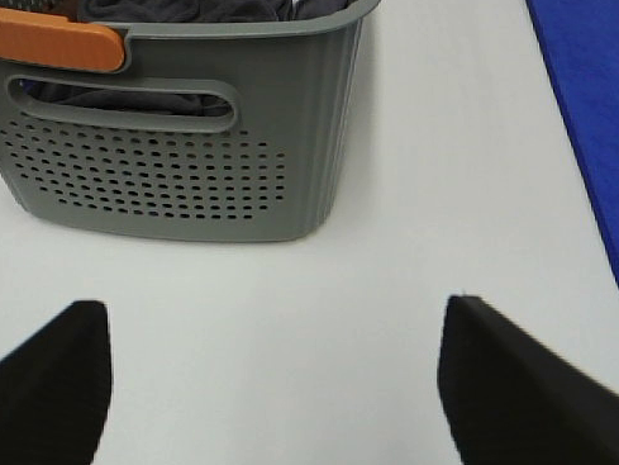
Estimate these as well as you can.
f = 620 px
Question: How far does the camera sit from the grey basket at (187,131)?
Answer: The camera is 0.323 meters from the grey basket at (187,131).

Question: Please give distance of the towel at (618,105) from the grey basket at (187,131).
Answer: About 0.393 meters apart.

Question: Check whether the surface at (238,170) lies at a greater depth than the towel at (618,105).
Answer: no

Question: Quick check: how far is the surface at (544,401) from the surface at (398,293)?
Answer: Around 0.336 meters, point to point.

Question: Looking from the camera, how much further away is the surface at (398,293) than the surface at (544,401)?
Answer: Approximately 0.334 meters.

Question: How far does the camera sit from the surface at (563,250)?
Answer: 0.449 meters from the camera.

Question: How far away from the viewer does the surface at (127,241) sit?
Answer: Its depth is about 0.432 meters.

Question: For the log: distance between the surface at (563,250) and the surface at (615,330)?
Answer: About 0.062 meters apart.

